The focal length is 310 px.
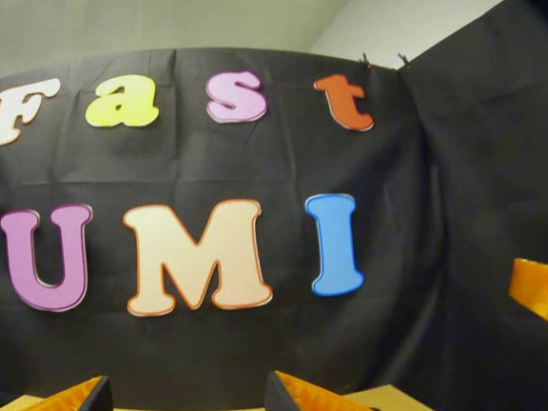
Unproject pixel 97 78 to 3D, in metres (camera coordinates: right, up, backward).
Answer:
(-0.487, 0.460, -0.734)

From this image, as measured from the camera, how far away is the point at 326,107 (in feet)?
2.821

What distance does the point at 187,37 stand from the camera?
2385 mm

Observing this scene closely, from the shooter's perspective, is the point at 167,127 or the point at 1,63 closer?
the point at 167,127

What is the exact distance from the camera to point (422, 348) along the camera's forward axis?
2.523 ft

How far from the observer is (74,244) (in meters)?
0.562

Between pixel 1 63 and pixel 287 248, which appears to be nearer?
pixel 287 248

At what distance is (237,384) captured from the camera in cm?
60.0

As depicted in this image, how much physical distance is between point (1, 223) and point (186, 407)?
2.339 feet

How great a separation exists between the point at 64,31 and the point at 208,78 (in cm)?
211.6

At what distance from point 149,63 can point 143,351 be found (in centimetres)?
89.5

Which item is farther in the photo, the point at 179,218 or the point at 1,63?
the point at 1,63

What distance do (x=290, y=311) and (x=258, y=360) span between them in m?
0.150

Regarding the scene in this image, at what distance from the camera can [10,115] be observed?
0.643 meters

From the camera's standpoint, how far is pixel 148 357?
55.8 centimetres

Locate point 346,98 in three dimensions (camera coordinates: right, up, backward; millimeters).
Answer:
(249, 384, -905)

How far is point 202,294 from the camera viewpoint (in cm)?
61.4

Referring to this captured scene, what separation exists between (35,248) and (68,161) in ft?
0.869

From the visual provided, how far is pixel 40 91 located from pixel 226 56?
595mm

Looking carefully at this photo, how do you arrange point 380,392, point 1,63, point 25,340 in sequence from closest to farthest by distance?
point 25,340, point 380,392, point 1,63

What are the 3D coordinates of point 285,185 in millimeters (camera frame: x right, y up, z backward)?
(30, 54, -741)

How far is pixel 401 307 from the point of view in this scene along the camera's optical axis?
0.751m

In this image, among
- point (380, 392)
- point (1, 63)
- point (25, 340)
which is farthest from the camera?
point (1, 63)
